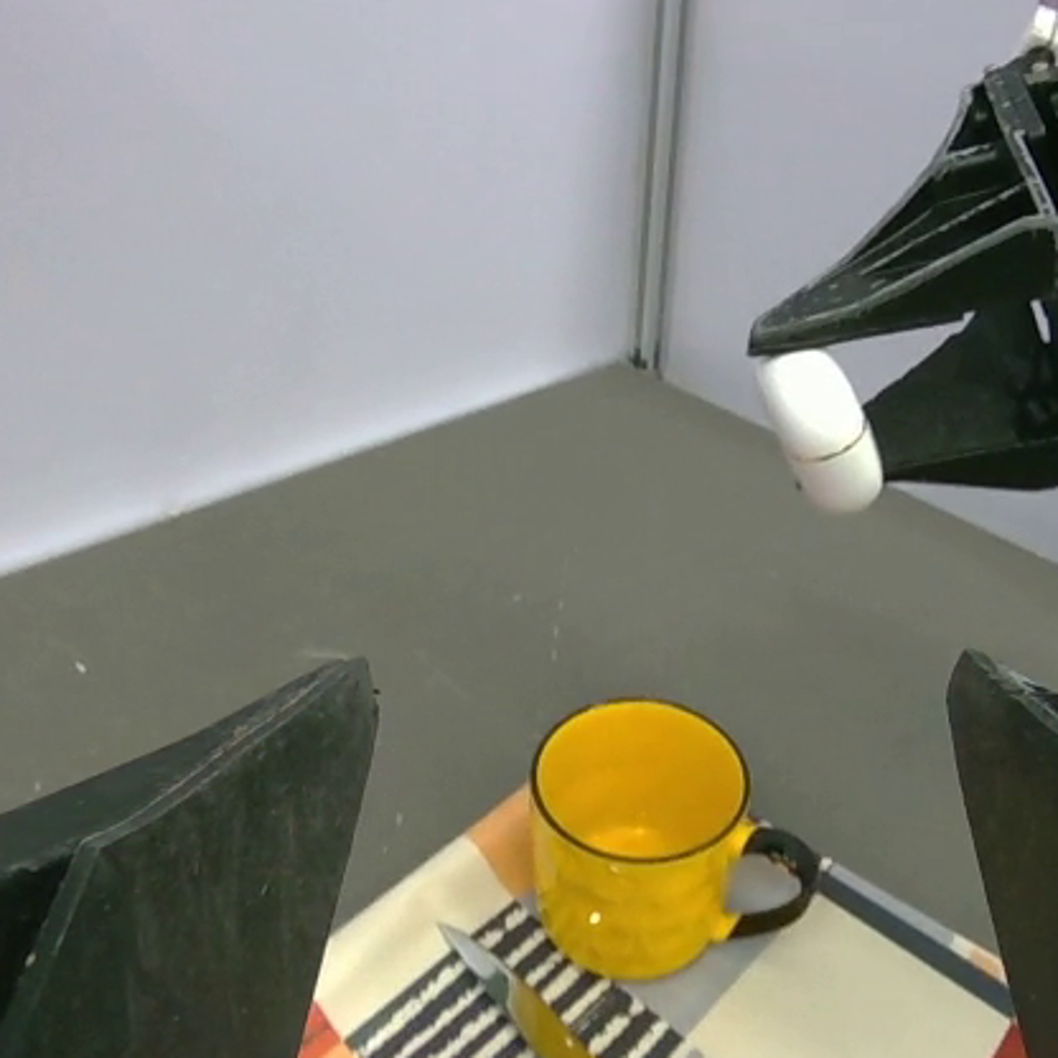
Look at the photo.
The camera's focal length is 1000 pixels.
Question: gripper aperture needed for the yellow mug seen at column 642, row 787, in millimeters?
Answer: 97 millimeters

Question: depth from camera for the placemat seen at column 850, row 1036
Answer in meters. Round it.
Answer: 0.40 meters

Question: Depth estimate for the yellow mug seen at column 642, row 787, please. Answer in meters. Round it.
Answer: 0.45 meters

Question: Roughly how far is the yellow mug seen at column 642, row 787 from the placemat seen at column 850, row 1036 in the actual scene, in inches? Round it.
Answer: 5 inches

